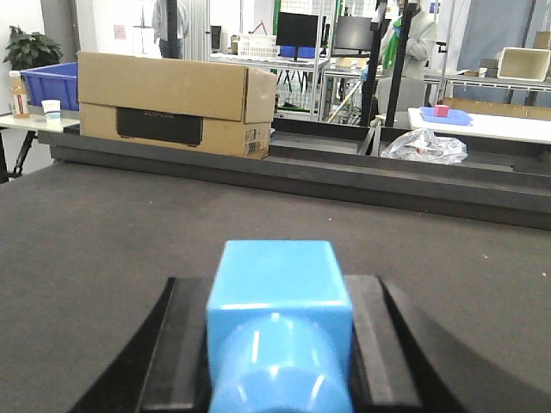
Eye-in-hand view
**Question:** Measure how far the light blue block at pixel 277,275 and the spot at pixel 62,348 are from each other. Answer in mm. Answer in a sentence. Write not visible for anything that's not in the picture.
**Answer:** The real-world distance between the light blue block at pixel 277,275 and the spot at pixel 62,348 is approximately 523 mm.

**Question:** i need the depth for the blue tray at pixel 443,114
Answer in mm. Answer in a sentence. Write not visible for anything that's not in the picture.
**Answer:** The camera's distance to the blue tray at pixel 443,114 comes out to 2123 mm.

